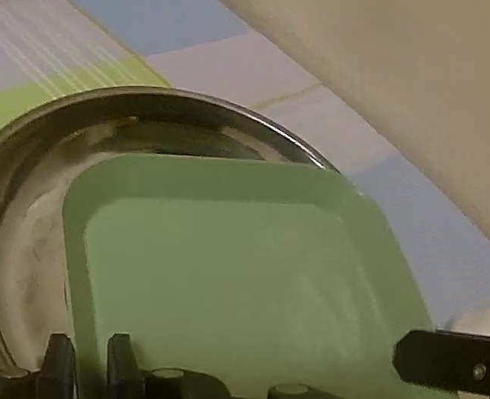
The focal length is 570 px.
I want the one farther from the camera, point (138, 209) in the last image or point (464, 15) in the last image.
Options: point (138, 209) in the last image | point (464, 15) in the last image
point (464, 15) in the last image
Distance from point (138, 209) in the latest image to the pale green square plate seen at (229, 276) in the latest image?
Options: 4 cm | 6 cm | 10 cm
4 cm
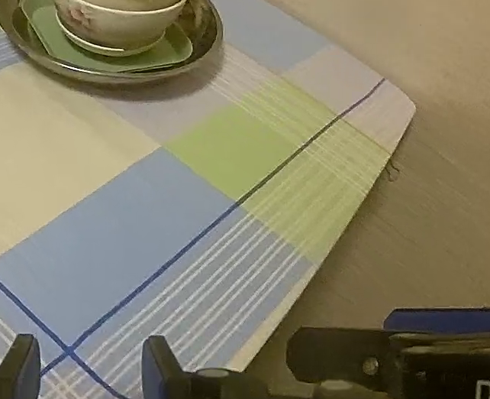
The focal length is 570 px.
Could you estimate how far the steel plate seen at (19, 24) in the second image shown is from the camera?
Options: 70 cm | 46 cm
46 cm
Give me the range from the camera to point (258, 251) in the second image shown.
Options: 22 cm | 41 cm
41 cm
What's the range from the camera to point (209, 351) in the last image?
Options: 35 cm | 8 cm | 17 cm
35 cm
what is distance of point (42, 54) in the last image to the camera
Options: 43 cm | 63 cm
43 cm
